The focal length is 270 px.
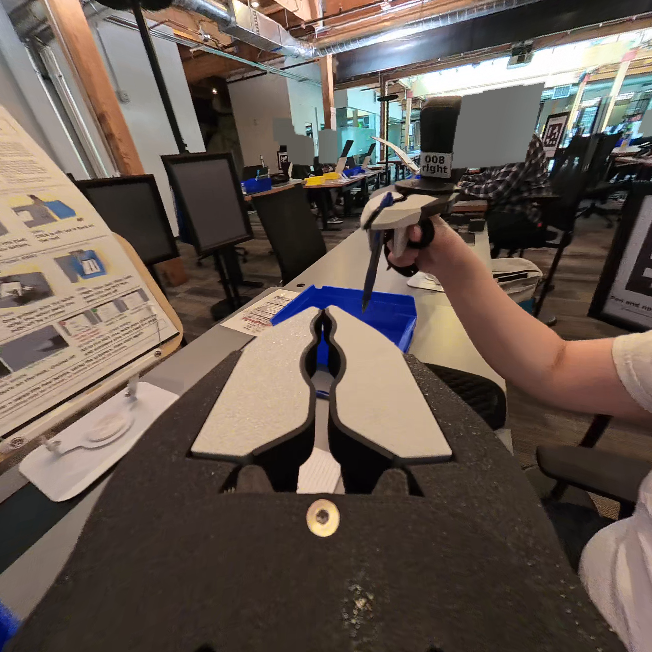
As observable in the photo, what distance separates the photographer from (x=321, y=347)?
1.937 ft

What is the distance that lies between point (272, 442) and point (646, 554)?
469 mm

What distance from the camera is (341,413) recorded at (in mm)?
74

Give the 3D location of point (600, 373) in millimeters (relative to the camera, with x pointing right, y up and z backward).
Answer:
(337, -58, -336)

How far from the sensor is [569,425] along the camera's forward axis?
1.240 meters

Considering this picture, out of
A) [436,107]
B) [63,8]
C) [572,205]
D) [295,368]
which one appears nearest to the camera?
[295,368]

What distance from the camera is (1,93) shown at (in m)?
2.599

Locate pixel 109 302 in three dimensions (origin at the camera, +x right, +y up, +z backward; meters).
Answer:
(-0.349, 0.038, -0.441)

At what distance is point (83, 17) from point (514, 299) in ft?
11.799

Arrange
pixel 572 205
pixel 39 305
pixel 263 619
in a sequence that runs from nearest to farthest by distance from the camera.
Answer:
pixel 263 619, pixel 39 305, pixel 572 205

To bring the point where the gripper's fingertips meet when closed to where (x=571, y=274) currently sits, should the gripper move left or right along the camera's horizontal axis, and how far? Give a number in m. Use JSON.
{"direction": "right", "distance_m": 2.248}

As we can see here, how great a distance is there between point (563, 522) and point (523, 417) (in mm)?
1010

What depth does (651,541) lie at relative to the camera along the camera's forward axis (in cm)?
29.4

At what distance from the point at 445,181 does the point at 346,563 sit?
1.284ft

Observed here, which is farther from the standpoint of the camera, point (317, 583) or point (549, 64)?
point (549, 64)

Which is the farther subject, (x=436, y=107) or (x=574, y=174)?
(x=574, y=174)

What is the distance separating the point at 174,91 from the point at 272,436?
6226mm

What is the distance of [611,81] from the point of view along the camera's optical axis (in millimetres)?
4645

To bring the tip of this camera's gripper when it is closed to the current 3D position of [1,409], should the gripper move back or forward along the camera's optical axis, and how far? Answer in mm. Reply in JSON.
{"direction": "forward", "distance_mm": 192}

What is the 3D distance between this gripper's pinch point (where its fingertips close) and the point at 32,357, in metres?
0.451

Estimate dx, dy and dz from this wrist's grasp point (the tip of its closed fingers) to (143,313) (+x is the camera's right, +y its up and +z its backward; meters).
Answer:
(-0.318, 0.014, -0.334)

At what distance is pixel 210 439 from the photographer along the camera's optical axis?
2.61 inches

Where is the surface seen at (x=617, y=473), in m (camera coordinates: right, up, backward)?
(0.508, -0.258, -0.477)

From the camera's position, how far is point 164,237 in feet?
3.596

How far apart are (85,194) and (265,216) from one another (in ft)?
2.182

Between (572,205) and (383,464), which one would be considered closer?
(383,464)

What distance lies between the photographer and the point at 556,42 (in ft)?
15.224
